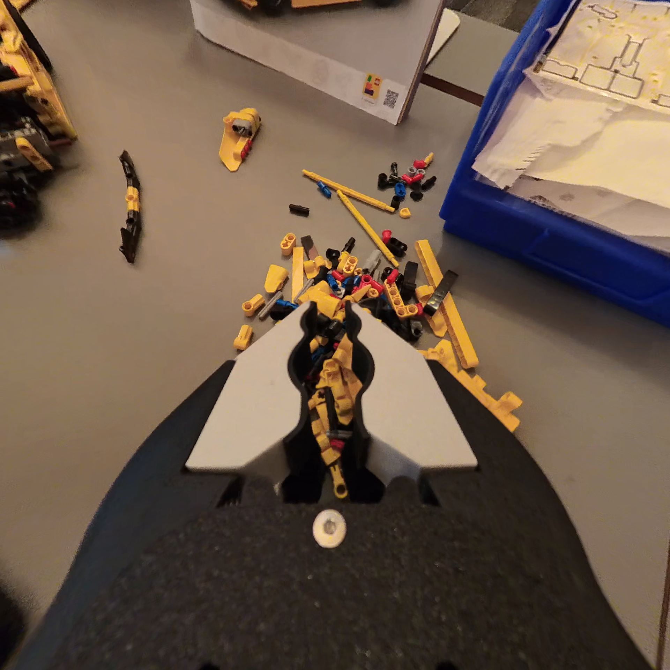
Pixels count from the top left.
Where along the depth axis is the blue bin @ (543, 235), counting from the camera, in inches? 6.8
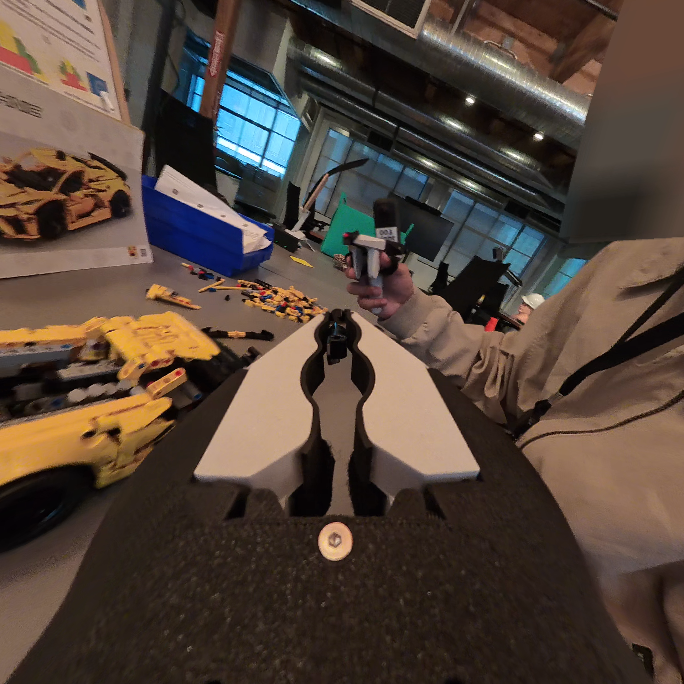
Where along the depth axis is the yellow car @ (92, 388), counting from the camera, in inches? 6.9
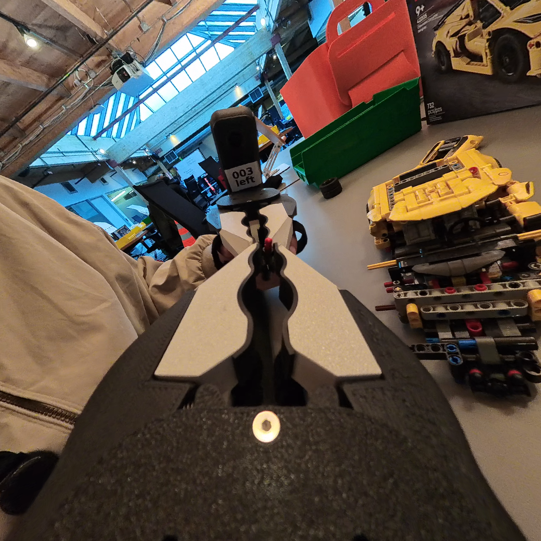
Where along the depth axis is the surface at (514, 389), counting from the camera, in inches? 4.8
